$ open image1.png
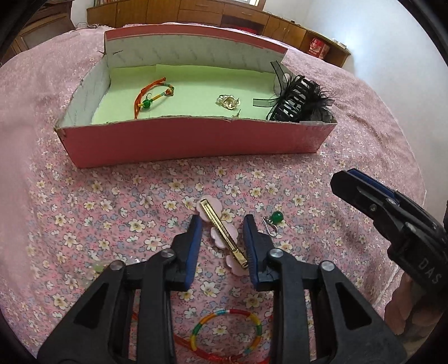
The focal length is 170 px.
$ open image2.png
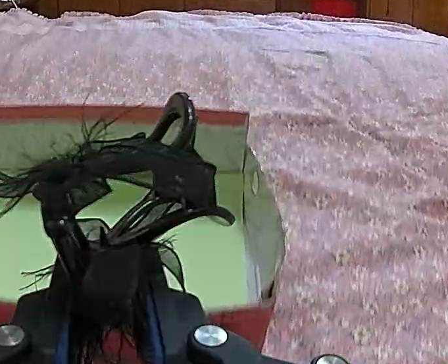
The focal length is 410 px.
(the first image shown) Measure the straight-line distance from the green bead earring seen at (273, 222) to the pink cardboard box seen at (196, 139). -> Estimated: 9 centimetres.
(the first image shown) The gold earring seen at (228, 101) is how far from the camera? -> Roughly 20 centimetres.
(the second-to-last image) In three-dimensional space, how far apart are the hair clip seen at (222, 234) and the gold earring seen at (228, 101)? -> Looks like 16 centimetres.
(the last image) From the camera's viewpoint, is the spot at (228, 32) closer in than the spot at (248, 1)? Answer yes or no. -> Yes.
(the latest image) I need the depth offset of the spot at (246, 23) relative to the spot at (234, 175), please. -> My estimate is 76 centimetres.
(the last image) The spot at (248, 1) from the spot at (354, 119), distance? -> About 190 centimetres apart.
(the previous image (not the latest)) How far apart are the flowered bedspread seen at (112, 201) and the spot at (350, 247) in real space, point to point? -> Approximately 22 centimetres.
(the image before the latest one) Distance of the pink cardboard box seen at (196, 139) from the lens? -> It's about 12 centimetres away.
